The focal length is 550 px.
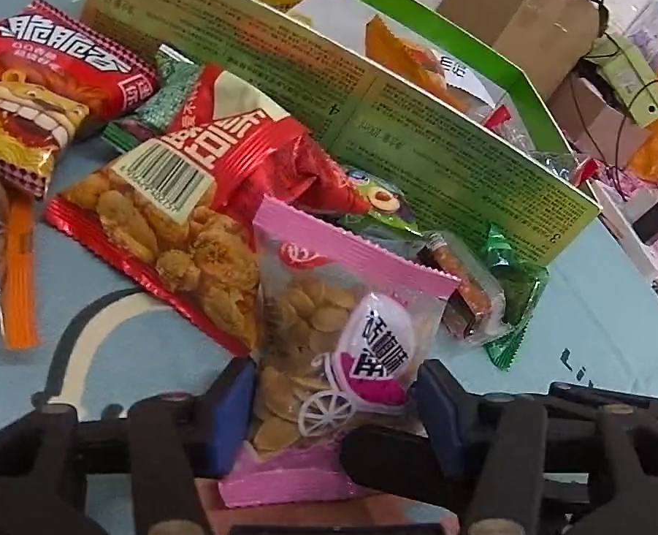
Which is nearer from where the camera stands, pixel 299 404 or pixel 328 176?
pixel 299 404

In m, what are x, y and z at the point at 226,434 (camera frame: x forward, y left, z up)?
(0.104, 0.020, -0.033)

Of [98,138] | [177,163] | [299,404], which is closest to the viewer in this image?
[299,404]

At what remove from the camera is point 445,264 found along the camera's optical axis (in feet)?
0.776

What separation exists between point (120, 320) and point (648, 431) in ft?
0.468

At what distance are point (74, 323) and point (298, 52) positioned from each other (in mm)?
141

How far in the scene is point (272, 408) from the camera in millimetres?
129

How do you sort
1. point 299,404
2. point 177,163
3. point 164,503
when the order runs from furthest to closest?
point 177,163 > point 299,404 > point 164,503

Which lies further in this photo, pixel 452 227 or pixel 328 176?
pixel 452 227

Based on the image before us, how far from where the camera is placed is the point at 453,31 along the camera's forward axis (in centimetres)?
39.0

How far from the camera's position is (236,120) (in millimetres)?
165

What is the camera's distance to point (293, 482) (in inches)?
5.27

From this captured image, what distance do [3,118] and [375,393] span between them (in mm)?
144

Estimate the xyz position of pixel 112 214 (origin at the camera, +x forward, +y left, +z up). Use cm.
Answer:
(16.5, 7.0, 1.7)

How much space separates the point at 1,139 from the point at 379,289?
127 mm

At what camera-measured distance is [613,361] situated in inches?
11.77

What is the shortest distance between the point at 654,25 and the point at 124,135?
145.8 cm

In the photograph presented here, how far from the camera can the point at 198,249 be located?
16.0cm

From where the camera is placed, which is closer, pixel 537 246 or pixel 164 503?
pixel 164 503

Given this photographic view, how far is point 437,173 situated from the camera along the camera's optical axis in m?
0.248

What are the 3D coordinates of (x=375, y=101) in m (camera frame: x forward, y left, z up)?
(0.227, -0.020, 0.071)

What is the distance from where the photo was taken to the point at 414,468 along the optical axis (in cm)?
12.7

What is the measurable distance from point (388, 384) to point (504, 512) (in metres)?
0.069
